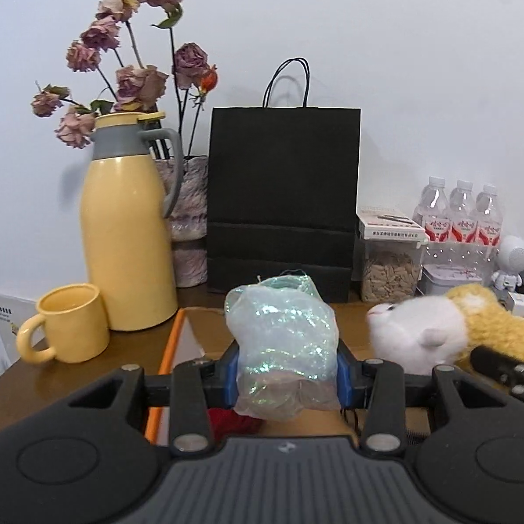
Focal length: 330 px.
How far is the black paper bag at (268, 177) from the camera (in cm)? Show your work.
True size ≈ 24.5 cm
Endpoints: (208, 174), (357, 182)
Size in the image = √((357 - 208)² + (182 - 174)²) = 149 px
Depth = focal length × true size / size in the image = 330 × 24.5 / 149 = 54.3 cm
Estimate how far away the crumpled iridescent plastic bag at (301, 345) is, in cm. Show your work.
True size ≈ 4.0 cm
Endpoints: (239, 352), (338, 342)
Size in the image = √((338 - 239)² + (352 - 342)²) = 100 px
Depth = focal length × true size / size in the image = 330 × 4.0 / 100 = 13.2 cm
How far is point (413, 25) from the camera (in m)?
0.479
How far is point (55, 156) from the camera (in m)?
0.638
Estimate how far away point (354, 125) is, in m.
0.462
